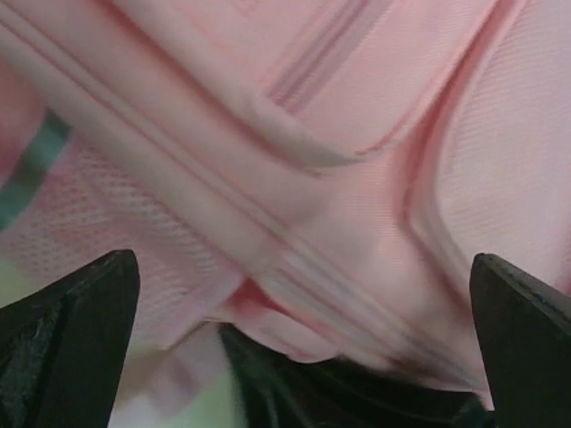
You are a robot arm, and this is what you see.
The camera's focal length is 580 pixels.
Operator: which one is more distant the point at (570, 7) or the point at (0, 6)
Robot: the point at (570, 7)
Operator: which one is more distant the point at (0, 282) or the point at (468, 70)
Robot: the point at (0, 282)
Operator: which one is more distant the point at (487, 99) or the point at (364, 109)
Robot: the point at (487, 99)
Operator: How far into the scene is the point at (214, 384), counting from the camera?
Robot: about 11.3 inches
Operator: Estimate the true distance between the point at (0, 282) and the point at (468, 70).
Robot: about 8.0 inches
